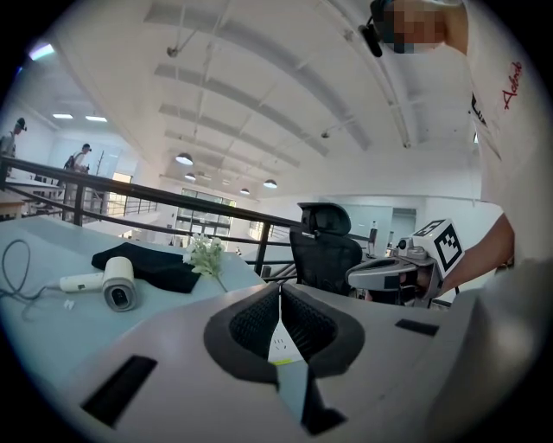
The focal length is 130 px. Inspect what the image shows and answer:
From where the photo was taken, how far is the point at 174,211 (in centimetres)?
620.1

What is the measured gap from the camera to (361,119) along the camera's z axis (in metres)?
2.366

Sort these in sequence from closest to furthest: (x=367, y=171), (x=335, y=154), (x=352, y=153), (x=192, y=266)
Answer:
(x=192, y=266)
(x=367, y=171)
(x=352, y=153)
(x=335, y=154)

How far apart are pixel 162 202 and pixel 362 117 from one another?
12.701 ft

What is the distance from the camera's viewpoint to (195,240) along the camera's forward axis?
17.48 inches

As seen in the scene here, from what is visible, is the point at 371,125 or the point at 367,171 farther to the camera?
the point at 367,171

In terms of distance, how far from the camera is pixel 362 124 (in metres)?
2.483

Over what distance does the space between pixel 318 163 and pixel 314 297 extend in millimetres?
5360

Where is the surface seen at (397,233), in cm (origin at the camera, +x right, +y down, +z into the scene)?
(471.8, 61.5, 410.0)

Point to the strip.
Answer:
(282, 344)

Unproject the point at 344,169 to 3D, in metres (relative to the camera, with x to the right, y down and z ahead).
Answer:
(2.152, -1.589, 3.842)

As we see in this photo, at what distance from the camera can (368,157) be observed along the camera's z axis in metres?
3.160

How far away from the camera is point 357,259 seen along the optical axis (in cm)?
50.5

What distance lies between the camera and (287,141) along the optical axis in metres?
4.178

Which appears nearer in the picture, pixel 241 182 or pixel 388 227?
pixel 388 227

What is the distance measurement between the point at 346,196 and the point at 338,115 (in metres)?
2.447

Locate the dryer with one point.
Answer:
[109, 286]

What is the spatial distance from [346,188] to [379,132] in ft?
6.042

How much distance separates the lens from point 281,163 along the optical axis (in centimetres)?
559.9
